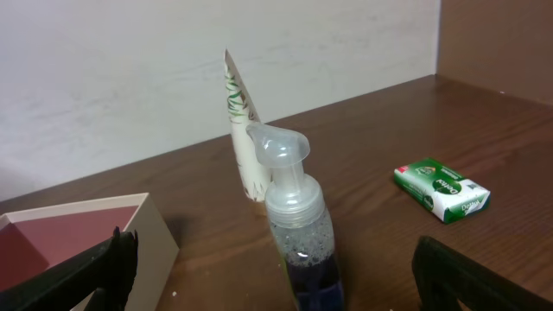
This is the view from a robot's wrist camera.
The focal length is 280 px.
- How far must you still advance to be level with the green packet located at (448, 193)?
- 7.3 inches
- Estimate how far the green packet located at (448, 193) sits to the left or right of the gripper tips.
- 7.3 inches to the right
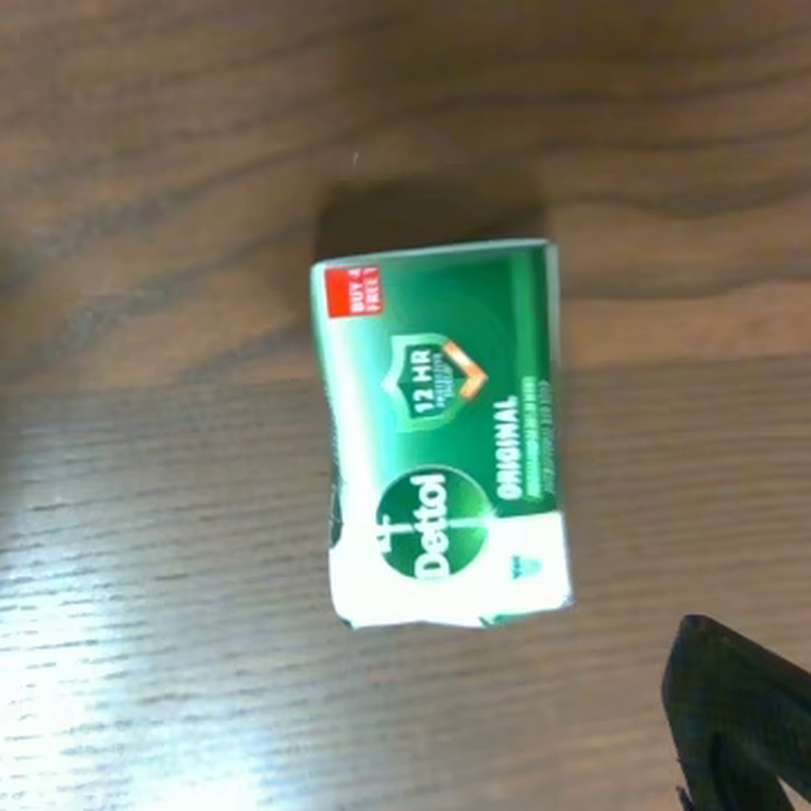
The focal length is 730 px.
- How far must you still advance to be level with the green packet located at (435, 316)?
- 3.3 inches
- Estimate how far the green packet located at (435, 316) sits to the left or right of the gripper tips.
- 1.1 inches to the right
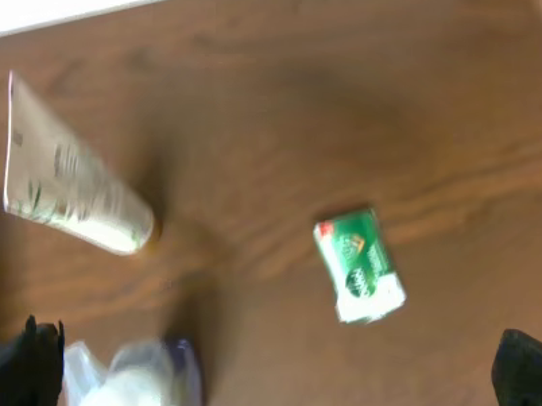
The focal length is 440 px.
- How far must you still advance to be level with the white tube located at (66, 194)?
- 6.7 inches
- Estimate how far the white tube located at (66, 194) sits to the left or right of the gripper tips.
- 5.1 inches to the left
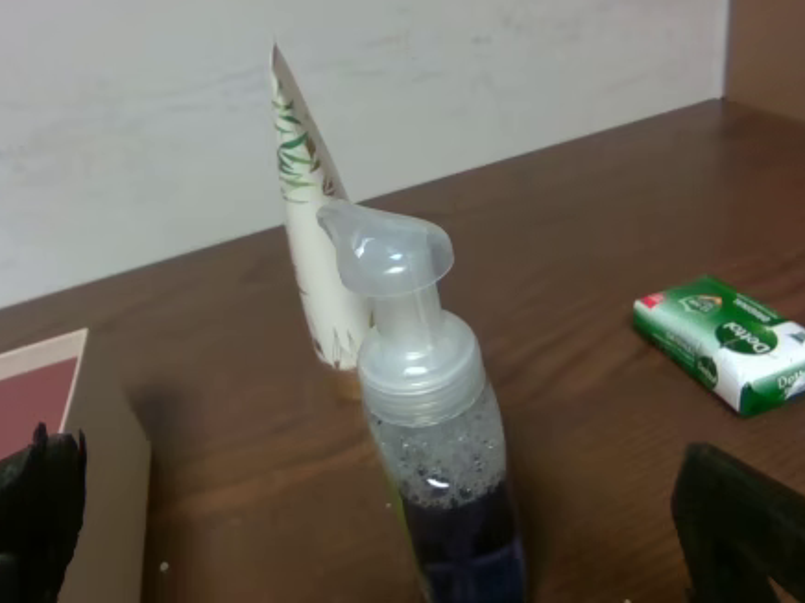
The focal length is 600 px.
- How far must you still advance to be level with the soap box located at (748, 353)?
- 7.3 inches
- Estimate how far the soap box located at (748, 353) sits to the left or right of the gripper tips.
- 7.3 inches to the right
